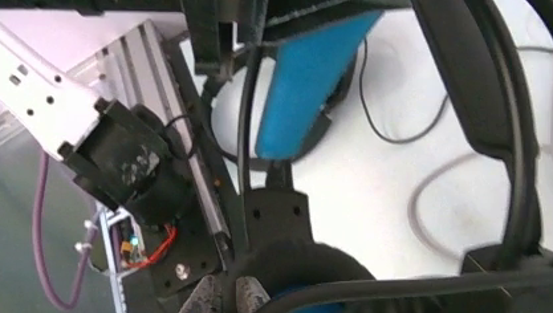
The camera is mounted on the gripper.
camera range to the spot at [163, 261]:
544 millimetres
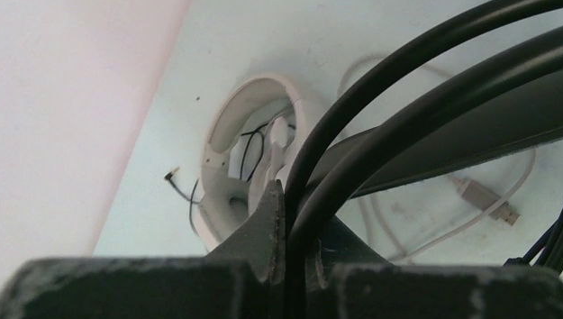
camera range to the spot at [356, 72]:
394 millimetres
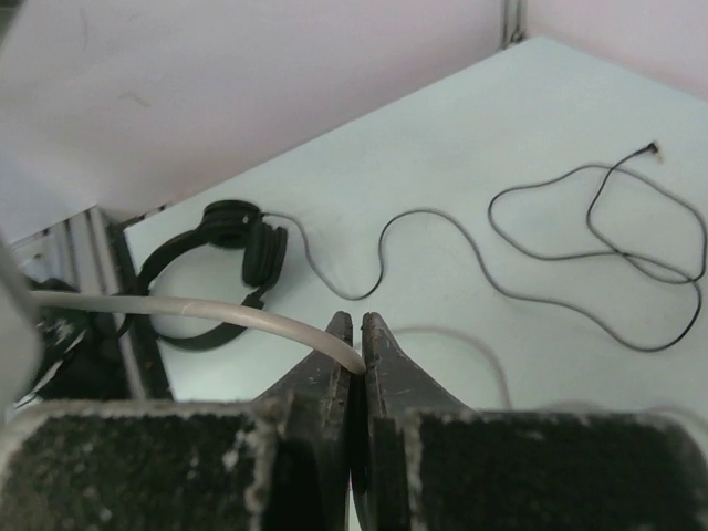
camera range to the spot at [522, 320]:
428 millimetres
